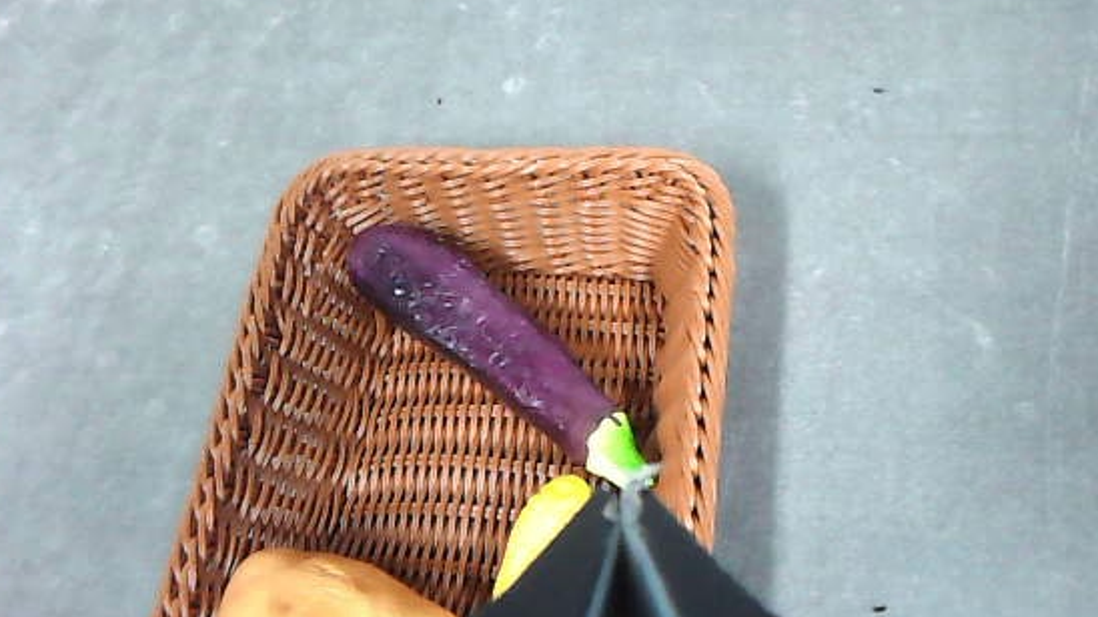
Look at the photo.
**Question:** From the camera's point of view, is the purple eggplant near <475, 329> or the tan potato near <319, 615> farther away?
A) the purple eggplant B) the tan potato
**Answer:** A

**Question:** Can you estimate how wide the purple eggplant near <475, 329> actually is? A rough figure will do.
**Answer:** 3 cm

